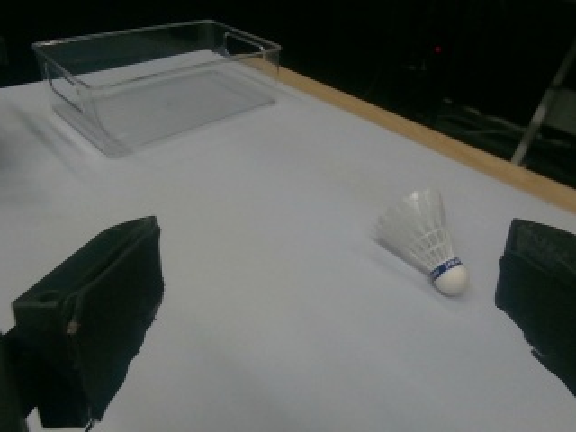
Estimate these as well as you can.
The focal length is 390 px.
What is the depth value of the spot at pixel (x=411, y=222) (metres)?
0.307m
Estimate the distance between the camera and the spot at pixel (x=429, y=288). Give it in metres.
0.310m
How far away does the spot at pixel (x=258, y=335) sit from the point where this was shot (metres)?
0.265m
